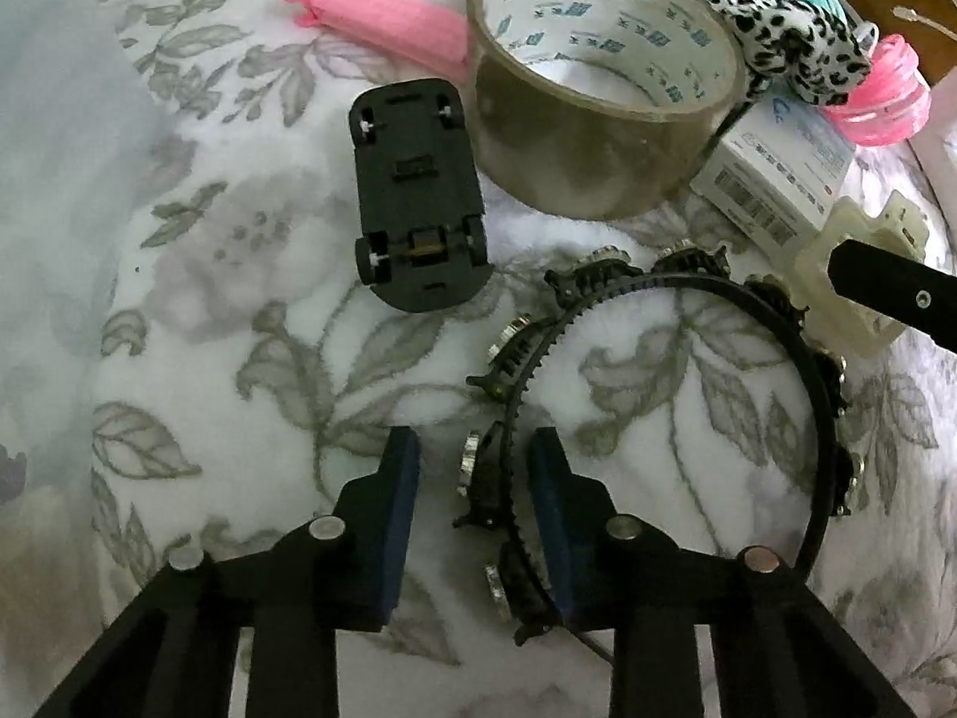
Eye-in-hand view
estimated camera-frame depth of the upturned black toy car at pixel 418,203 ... 11.9 cm
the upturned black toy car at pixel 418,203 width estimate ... 3.3 cm
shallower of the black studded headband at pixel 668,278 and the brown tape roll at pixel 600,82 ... The black studded headband
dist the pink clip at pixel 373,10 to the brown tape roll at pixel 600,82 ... 9.4 cm
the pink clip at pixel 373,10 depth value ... 14.9 cm
